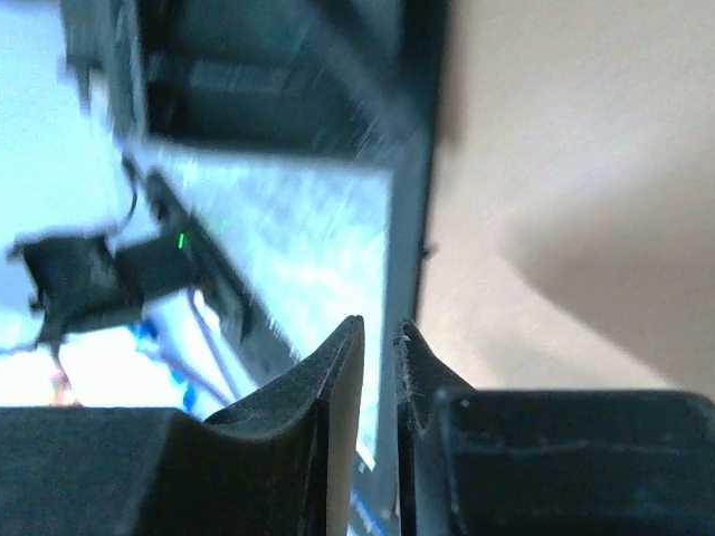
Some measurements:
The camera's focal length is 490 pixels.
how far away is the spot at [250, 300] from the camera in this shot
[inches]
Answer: 17.3
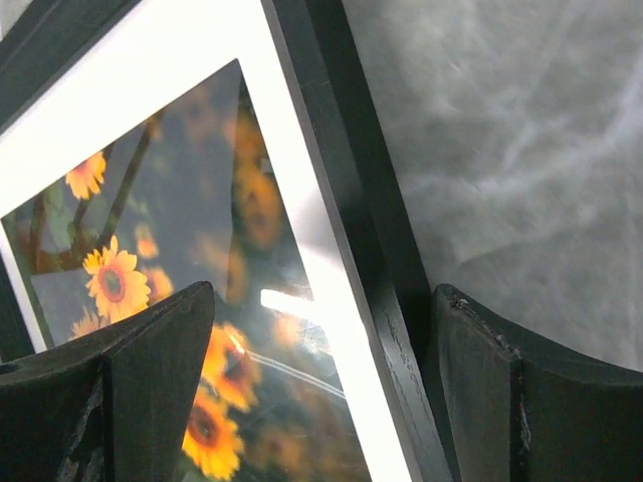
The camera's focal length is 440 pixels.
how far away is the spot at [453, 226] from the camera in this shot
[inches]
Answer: 5.7
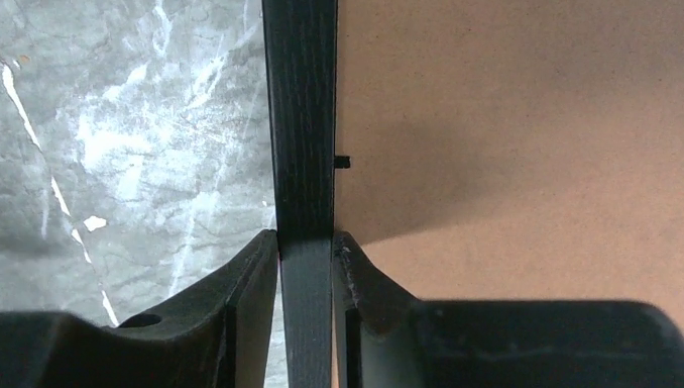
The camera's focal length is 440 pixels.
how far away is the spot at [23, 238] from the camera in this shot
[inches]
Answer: 6.6
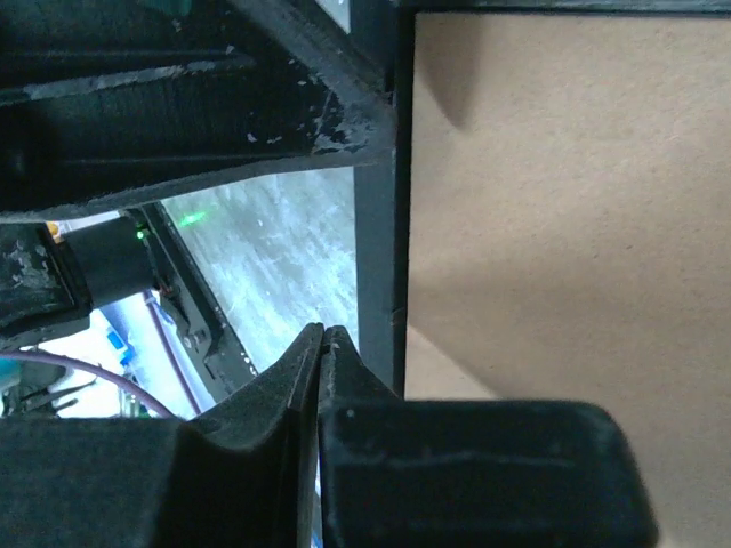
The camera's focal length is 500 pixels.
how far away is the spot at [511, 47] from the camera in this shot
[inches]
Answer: 3.9
